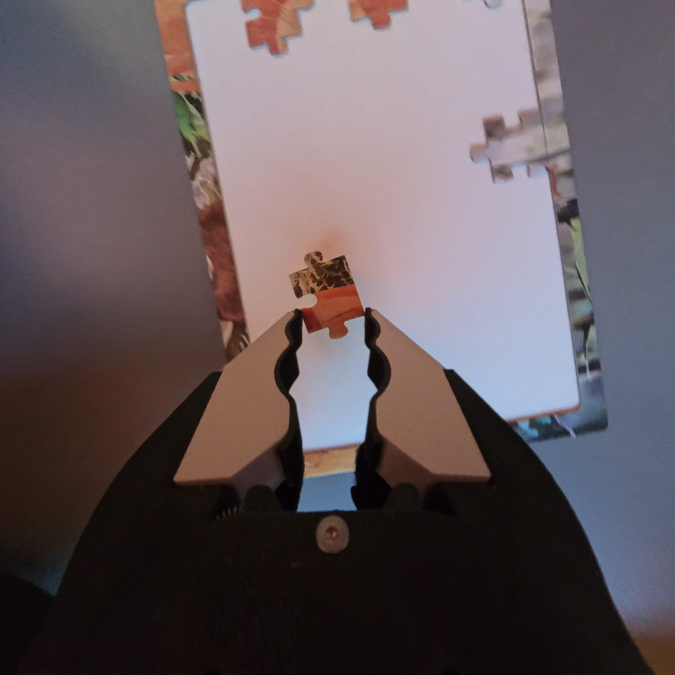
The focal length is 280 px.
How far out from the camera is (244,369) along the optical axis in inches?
3.72

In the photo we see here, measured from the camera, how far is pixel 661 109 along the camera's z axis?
156 millimetres

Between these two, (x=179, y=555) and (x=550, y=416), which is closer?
(x=179, y=555)

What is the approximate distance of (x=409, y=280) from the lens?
0.167 m

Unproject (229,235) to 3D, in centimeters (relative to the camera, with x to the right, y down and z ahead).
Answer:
(-6.5, -6.1, 17.0)

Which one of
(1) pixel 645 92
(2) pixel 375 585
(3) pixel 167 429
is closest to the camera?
(2) pixel 375 585

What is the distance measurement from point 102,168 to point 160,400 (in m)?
0.145

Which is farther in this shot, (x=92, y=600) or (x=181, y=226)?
(x=181, y=226)

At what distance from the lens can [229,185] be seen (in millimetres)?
168

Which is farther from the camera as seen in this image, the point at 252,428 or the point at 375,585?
the point at 252,428

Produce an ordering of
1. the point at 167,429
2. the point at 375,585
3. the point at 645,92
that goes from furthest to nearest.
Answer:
the point at 645,92, the point at 167,429, the point at 375,585

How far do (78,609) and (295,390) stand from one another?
130 millimetres

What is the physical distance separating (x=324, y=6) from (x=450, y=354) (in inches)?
8.32

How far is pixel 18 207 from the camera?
174 millimetres

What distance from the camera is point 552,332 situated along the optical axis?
0.166 meters

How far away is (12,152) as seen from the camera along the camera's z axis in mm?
172

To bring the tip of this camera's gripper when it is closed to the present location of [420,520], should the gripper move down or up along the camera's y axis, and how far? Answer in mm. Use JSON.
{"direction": "down", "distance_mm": 47}

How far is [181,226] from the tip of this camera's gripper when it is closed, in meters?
0.109

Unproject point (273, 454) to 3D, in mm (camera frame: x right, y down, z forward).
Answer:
(-15, 28, 69)

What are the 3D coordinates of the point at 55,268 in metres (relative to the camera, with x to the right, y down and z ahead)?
(-0.175, -0.043, 0.175)

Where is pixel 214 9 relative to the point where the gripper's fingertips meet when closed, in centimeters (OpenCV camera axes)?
(-6.9, -17.6, 1.0)

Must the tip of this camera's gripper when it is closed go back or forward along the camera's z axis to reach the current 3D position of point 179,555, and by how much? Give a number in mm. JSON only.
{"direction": "back", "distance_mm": 105}

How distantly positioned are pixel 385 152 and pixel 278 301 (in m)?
0.106

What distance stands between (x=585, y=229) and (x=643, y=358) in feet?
0.270

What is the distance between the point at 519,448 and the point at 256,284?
150 mm

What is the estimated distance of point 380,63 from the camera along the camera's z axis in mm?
161

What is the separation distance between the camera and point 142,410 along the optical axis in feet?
0.584
